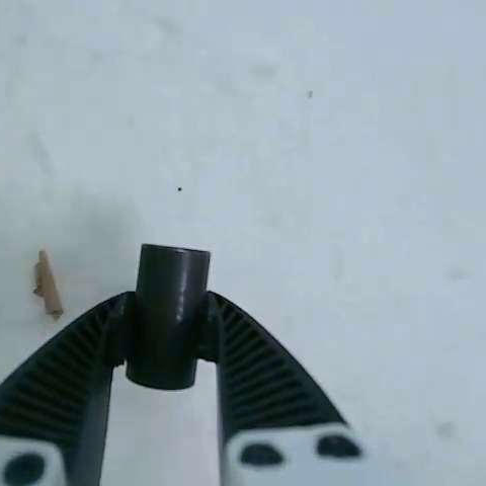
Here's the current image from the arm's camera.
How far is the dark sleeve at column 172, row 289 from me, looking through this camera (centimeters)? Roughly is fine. 11 centimeters.
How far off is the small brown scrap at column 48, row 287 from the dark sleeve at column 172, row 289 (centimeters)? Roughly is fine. 5 centimeters.
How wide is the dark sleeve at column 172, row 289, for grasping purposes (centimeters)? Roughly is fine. 2 centimeters.
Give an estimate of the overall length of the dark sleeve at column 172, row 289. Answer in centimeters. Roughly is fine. 4 centimeters.
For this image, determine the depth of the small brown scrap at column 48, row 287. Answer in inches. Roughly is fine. 6 inches.
